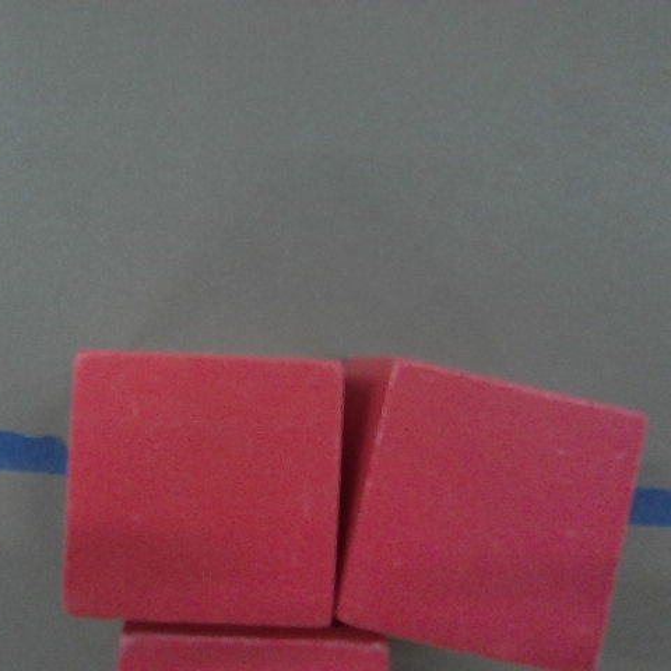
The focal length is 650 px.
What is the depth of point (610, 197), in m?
0.174
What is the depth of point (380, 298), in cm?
17.3
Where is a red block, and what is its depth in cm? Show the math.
Location: (151, 646)
Endpoints: (120, 647), (387, 647)
Apparent size = 387 - 120 = 267 px
Physical size: about 5.1 cm
Depth = focal length * physical size / apparent size = 650 * 5.1 / 267 = 12.4 cm
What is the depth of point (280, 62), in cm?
17.2
